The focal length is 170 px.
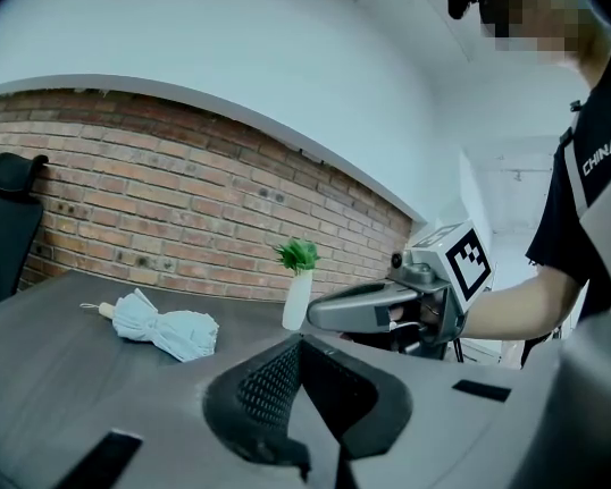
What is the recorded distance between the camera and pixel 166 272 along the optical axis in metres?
0.524

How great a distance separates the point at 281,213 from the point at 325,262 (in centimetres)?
33.9

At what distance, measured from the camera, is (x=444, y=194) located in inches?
41.18

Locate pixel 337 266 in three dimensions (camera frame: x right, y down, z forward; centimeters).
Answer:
(17.6, 11.7, 91.6)

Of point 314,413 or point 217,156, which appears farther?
point 217,156

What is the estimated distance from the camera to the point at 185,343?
268 mm

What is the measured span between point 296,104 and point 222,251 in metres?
0.641

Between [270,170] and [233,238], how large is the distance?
323 millimetres

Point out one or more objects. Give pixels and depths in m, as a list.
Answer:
- umbrella [161,328]: 0.258 m

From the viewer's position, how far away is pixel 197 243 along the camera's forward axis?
575 millimetres

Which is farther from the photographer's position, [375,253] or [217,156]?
[375,253]

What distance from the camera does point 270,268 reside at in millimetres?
729

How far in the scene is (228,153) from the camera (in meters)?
0.597

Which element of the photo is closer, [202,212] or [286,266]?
[286,266]

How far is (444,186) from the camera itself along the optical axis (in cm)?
104.9

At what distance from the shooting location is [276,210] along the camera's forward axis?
71.9 cm

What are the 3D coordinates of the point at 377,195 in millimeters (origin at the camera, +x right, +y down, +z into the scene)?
(454, -312, 1025)

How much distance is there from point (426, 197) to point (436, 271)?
1.281m
